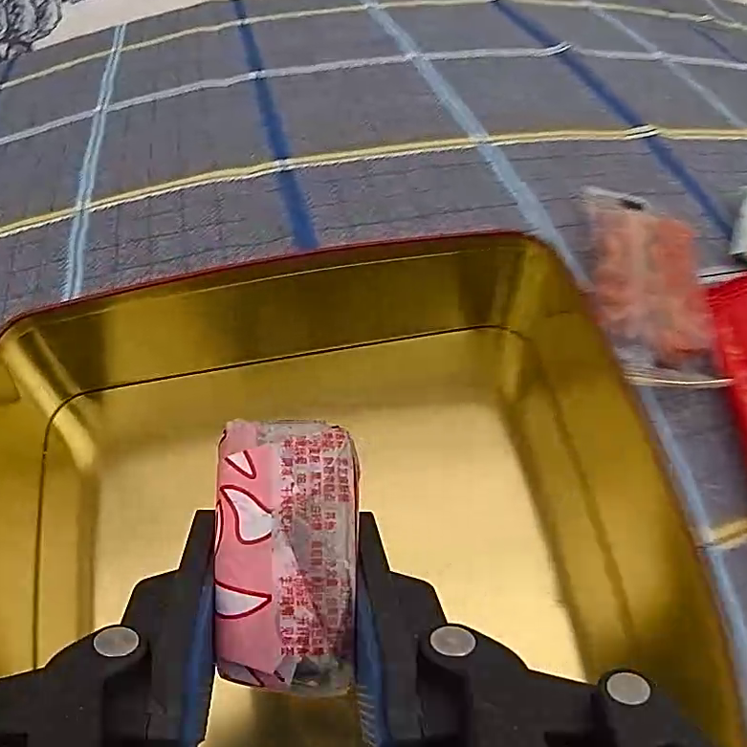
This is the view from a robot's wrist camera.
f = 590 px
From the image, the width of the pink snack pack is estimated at 2.5cm.
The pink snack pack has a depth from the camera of 10.5cm.
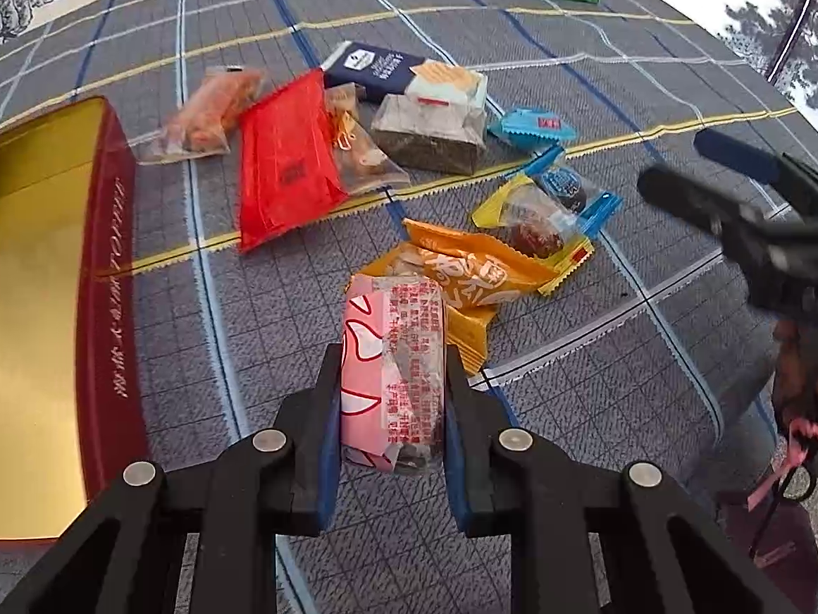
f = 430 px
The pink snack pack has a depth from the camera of 10.5cm.
